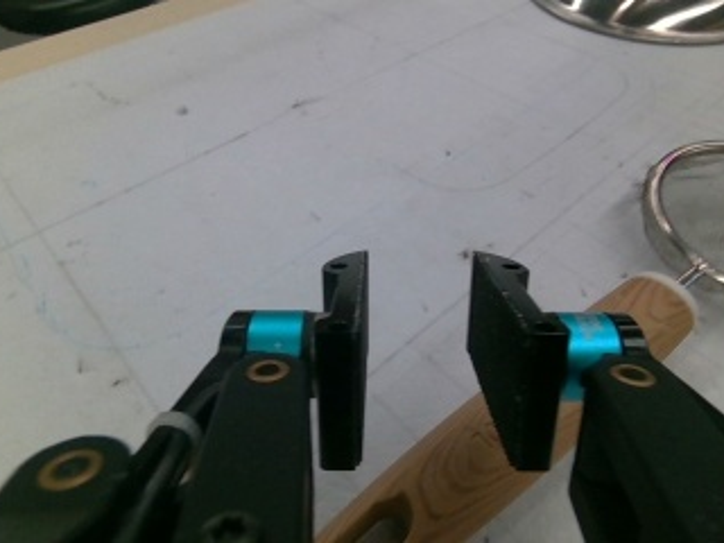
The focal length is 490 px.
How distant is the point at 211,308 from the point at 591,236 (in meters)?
0.133

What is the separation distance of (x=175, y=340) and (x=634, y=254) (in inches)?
6.08

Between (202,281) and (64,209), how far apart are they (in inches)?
2.83

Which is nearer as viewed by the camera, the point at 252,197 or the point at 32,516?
the point at 32,516

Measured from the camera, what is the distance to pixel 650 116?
228 millimetres

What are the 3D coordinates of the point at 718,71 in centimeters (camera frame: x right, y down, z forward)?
(19.3, -10.8, 25.9)

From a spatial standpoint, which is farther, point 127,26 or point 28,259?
point 127,26

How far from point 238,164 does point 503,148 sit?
11.4 centimetres

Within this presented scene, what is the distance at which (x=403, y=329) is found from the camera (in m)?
0.149

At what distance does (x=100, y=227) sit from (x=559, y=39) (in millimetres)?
268

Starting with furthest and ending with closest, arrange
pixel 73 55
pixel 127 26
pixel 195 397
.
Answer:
pixel 127 26, pixel 73 55, pixel 195 397

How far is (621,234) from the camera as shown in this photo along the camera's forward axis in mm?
175

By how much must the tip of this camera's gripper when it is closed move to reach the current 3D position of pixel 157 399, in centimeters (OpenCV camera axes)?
(-6.9, 2.8, 2.2)

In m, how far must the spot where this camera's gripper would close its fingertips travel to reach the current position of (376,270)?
0.053

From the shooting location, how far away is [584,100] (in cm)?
23.8

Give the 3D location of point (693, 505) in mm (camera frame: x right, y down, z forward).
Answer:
(32, 23, 46)

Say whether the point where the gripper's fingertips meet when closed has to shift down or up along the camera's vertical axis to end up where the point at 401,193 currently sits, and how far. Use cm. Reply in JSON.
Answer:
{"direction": "up", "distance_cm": 3.7}

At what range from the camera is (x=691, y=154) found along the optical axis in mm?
186

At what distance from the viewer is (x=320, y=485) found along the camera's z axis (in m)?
0.118

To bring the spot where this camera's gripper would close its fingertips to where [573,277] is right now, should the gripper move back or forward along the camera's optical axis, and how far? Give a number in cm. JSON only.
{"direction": "forward", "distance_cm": 4.9}

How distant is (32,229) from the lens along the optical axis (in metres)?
0.181

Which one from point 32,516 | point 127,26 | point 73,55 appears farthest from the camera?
point 127,26

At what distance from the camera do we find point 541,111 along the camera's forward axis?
0.231 m

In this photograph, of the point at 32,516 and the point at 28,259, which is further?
the point at 28,259

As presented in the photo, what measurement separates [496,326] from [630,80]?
0.229 m

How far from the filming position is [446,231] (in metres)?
0.177

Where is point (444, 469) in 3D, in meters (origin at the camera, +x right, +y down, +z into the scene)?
(0.018, 0.043, 0.106)
